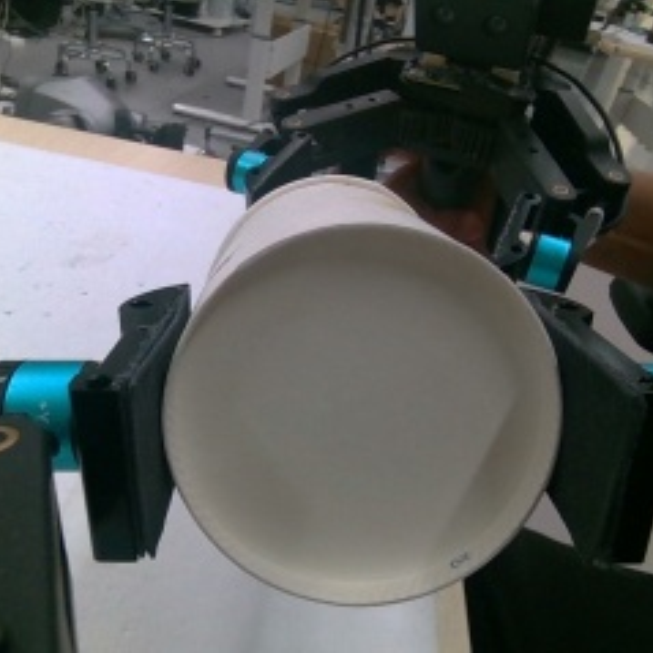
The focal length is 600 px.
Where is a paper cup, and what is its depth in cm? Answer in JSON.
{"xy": [362, 413], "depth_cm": 8.4}
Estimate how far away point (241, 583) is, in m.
0.21
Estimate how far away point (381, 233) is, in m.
0.08
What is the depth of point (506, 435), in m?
0.09
